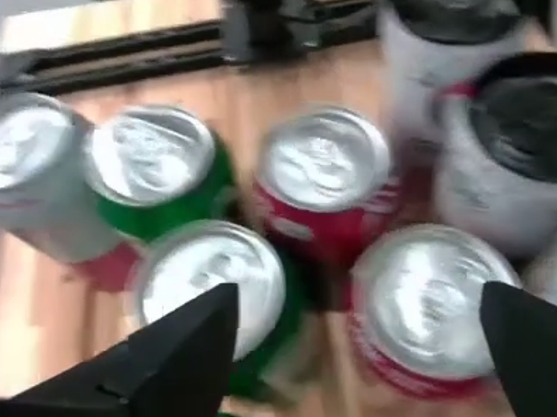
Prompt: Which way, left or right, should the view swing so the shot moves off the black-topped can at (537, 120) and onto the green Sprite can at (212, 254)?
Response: left

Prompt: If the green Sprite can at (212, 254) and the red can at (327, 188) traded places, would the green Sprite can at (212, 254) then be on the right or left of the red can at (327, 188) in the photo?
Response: right

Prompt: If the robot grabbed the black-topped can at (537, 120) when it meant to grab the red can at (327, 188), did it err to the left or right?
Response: right

